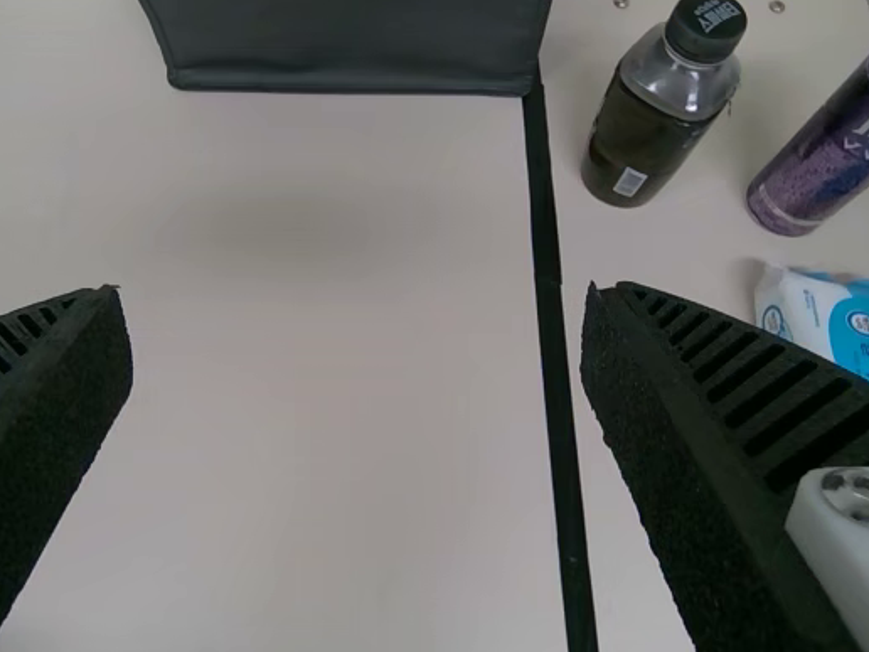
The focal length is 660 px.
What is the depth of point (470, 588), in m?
0.391
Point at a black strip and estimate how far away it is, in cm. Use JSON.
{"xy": [580, 619], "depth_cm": 38.4}
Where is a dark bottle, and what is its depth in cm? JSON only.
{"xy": [674, 83], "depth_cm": 38.9}
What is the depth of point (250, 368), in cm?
44.8
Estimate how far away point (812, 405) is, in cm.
7.7
